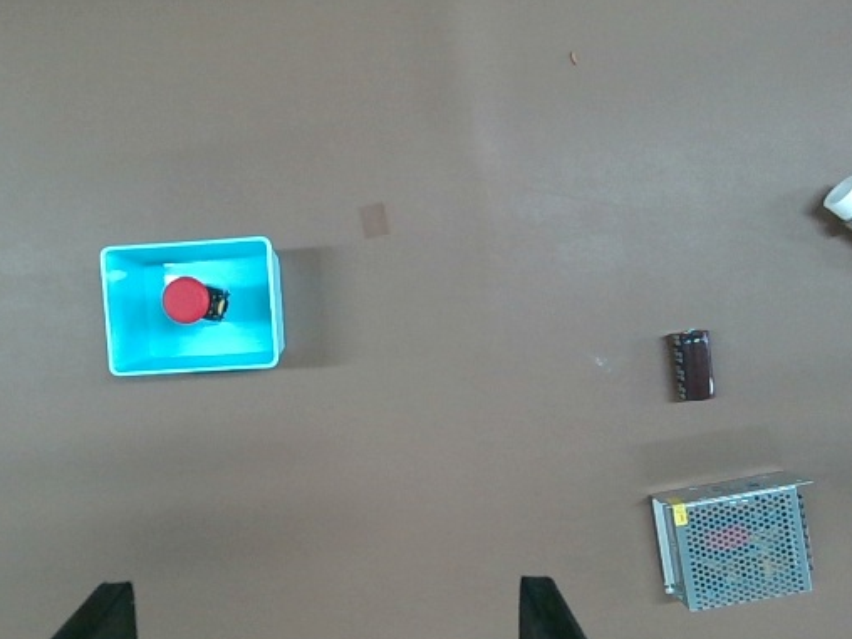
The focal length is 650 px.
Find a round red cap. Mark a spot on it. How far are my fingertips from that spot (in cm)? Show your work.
Where the fingertips would meet: pixel (331, 595), depth ≈ 16.4 cm
Round red cap: pixel (187, 299), depth ≈ 52.9 cm
Forward = object depth - fingertip depth = 52.9 - 16.4 = 36.5 cm
Right of the fingertips ≈ -14.1 cm
Down from the fingertips ≈ -10.3 cm
Distance = √(forward² + right² + down²) = √(36.5² + (-14.1)² + (-10.3)²) = 40.5 cm
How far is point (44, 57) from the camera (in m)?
0.598
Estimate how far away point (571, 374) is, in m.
0.599
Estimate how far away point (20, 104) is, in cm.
60.1
